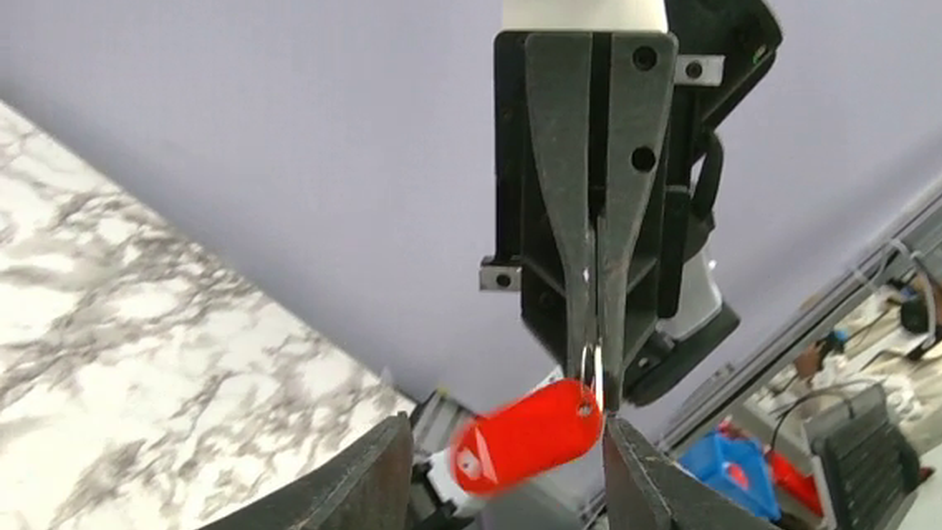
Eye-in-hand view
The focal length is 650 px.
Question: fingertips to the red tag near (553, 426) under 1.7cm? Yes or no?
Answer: no

